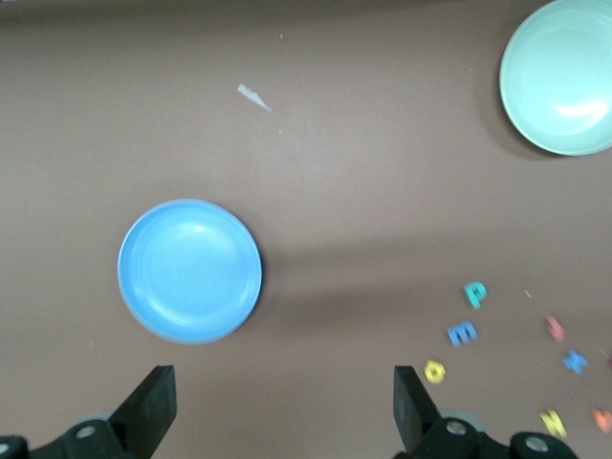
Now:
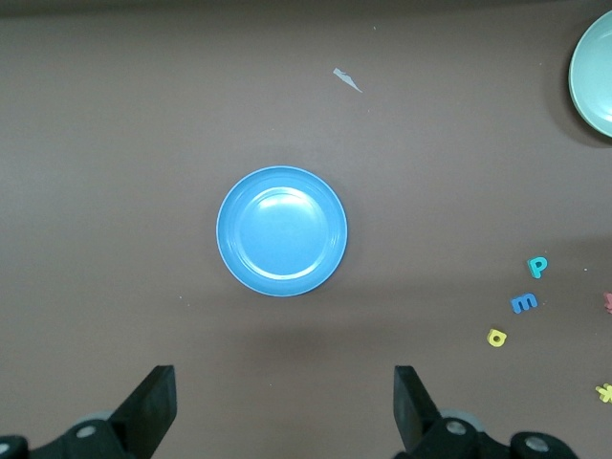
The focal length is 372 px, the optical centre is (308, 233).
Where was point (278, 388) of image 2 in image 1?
[203, 437]
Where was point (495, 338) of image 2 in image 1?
[433, 373]
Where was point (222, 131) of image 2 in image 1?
[117, 162]
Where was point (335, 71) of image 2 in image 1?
[239, 88]
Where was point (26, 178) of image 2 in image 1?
out of view
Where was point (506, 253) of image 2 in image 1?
[441, 281]
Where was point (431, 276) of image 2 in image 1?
[360, 310]
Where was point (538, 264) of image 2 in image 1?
[476, 290]
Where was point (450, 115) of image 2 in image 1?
[372, 131]
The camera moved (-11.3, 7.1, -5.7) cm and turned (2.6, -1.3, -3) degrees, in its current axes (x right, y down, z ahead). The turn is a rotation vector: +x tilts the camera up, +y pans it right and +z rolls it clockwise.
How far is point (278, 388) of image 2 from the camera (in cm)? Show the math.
Match in image 1: (203, 437)
Lens distortion: small
Corrected for the turn = (203, 437) rotated by (-2.6, 1.3, 3) degrees = (198, 452)
Shift in x = 198 - 278 = -80 px
Pixels from centre = 198 - 308 = -110 px
Depth = (focal length * move right - pixels from centre * move ahead) / shift = (372 * (-11.3) - (-110) * (-5.7)) / (-80) = (-4203.6 - 627) / (-80) = -4830.6 / (-80) = 60.4 cm
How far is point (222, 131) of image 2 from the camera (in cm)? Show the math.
Match in image 1: (117, 162)
Lens distortion: small
Corrected for the turn = (117, 162) rotated by (-2.6, 1.3, 3) degrees = (132, 171)
Shift in x = 132 - 222 = -90 px
Pixels from centre = 132 - 308 = -176 px
Depth = (focal length * move right - pixels from centre * move ahead) / shift = (372 * (-11.3) - (-176) * (-5.7)) / (-90) = (-4203.6 - 1003.2) / (-90) = -5206.8 / (-90) = 57.9 cm
